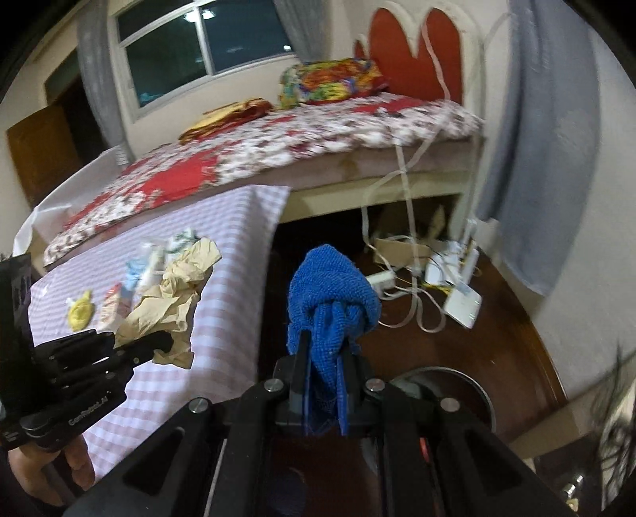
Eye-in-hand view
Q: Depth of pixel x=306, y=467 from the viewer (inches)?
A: 18.5
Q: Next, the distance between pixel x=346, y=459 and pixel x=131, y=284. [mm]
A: 635
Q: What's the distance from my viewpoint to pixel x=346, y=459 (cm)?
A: 47.6
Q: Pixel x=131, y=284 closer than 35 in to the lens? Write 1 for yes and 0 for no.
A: 1
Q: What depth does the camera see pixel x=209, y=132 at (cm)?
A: 102.6
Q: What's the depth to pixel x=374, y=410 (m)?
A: 0.068
